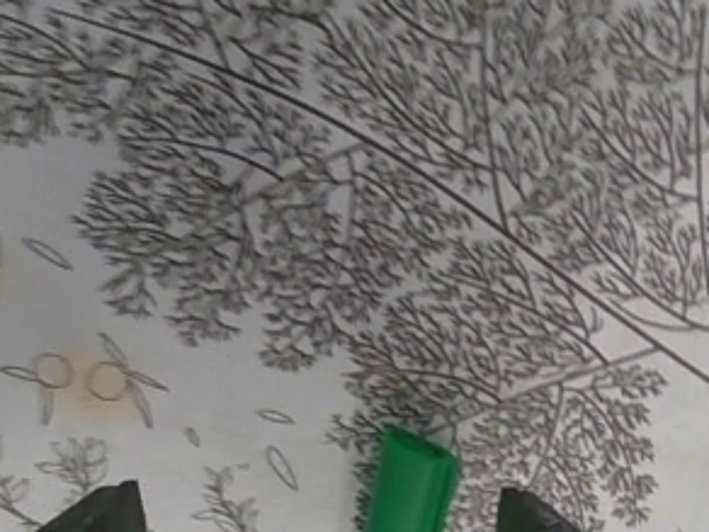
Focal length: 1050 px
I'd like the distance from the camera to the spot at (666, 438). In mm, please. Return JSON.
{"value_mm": 183}
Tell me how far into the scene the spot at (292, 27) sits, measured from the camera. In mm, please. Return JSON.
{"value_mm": 157}
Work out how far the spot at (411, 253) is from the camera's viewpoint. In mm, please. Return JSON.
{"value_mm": 169}
